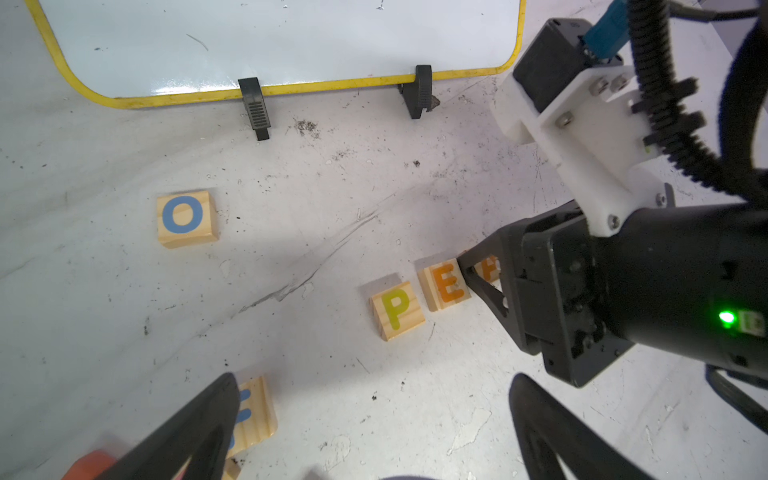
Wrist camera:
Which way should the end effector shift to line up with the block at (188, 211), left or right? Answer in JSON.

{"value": "left"}

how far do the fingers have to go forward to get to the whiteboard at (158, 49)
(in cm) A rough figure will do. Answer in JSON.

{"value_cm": 15}

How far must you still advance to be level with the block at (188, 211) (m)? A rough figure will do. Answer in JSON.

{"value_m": 0.10}

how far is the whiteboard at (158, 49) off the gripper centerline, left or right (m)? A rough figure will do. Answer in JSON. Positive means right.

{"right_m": -0.14}

